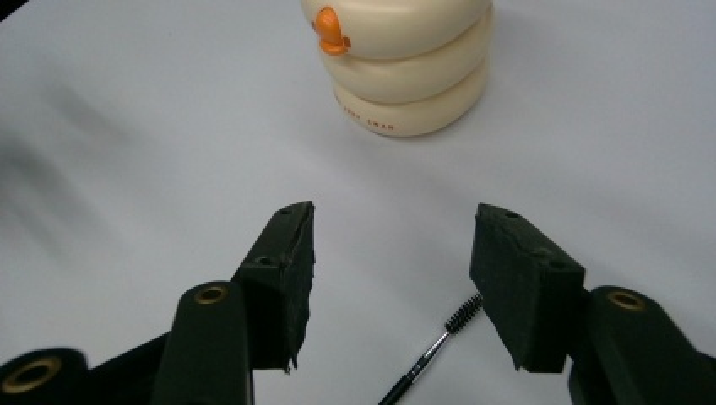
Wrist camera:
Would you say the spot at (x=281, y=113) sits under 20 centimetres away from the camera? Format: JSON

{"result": false}

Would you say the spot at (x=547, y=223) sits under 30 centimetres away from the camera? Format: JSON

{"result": true}

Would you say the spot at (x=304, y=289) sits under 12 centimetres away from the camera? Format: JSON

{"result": true}

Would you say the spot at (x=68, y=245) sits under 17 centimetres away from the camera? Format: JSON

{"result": false}

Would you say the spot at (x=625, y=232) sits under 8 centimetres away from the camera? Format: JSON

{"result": false}

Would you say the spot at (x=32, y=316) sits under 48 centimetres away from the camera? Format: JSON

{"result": true}

